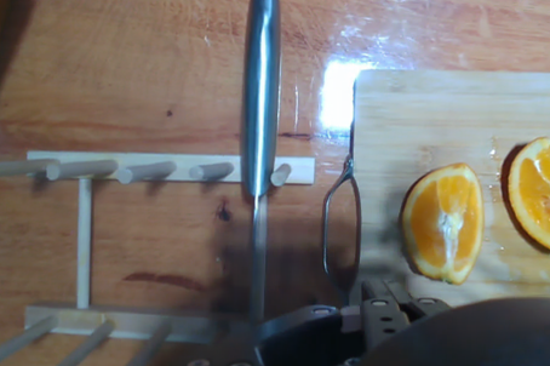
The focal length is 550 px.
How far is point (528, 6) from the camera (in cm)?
40.4
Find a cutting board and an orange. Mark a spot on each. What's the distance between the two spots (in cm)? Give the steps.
Cutting board: at (440, 118), depth ≈ 39.1 cm
Orange: at (442, 213), depth ≈ 36.1 cm
Gap in the image plane ≈ 6.6 cm
Depth gap = 39.1 - 36.1 = 3.0 cm
Distance = √(gap in the image plane² + depth gap²) = √(6.6² + 3.0²) = 7.2 cm
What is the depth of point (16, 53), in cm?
42.2
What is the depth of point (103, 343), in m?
0.421
